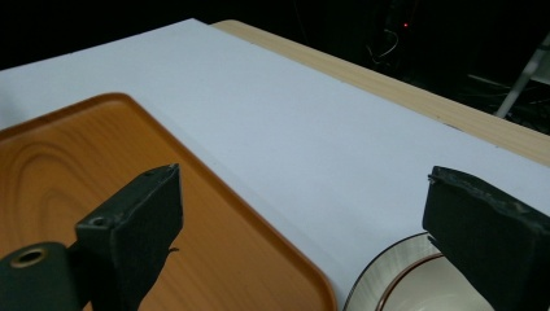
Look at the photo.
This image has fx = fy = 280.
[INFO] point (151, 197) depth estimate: 0.070 m
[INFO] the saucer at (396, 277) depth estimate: 0.126 m
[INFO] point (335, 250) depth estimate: 0.210 m
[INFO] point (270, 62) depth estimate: 0.440 m
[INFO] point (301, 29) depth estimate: 1.405 m
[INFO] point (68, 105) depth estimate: 0.345 m
